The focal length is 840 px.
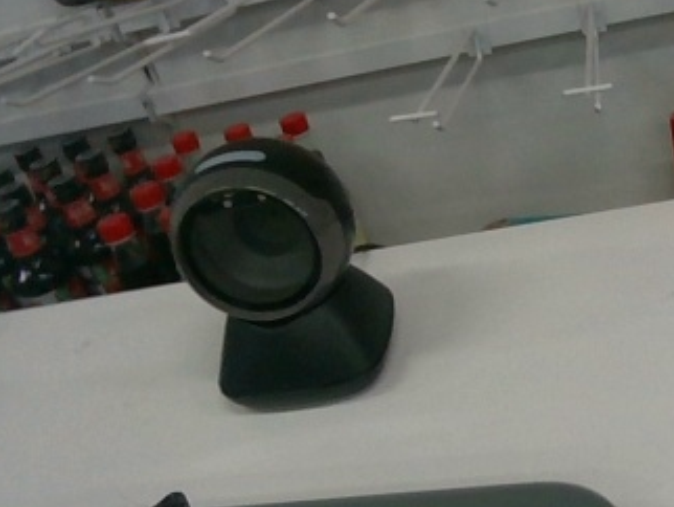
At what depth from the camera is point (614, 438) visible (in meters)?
0.368

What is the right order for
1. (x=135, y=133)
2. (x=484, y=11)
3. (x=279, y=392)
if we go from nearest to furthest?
(x=279, y=392) < (x=484, y=11) < (x=135, y=133)

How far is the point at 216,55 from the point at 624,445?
82.8 centimetres

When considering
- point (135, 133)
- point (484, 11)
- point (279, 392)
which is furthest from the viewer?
point (135, 133)

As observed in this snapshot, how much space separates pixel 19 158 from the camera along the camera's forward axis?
117.4 cm

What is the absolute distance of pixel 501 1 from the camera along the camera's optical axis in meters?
0.965

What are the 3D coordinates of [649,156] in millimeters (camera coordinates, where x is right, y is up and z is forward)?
(394, 125, 1018)

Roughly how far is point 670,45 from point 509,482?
746mm

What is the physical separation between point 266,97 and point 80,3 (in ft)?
0.770

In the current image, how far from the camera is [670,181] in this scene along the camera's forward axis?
3.375 ft

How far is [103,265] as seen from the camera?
102.2cm

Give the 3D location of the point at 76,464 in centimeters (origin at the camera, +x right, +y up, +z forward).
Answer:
(-14.6, -12.0, 48.7)

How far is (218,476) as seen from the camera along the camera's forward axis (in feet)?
1.433

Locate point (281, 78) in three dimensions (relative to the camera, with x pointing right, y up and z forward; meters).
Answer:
(-0.064, 0.215, 1.067)

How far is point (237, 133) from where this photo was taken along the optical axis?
1046 mm

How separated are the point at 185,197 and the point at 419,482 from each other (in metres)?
0.182

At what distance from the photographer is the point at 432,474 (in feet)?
1.273

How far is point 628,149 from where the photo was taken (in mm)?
1021

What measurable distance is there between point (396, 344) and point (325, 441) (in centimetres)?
8.1

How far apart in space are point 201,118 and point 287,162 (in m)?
0.721

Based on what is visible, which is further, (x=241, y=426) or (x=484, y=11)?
(x=484, y=11)

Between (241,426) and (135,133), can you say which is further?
(135,133)

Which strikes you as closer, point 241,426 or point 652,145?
point 241,426
